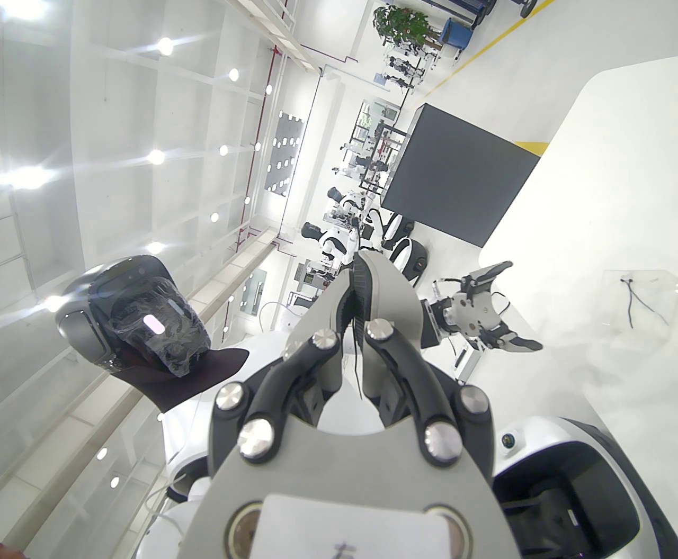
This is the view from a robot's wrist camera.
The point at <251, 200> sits 6.9 m from the camera.
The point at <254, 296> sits 6.9 m from the camera.
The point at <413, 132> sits 1.7 m from the camera.
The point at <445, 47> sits 4.9 m from the camera.
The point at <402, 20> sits 4.6 m from the camera.
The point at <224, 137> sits 5.3 m from the camera.
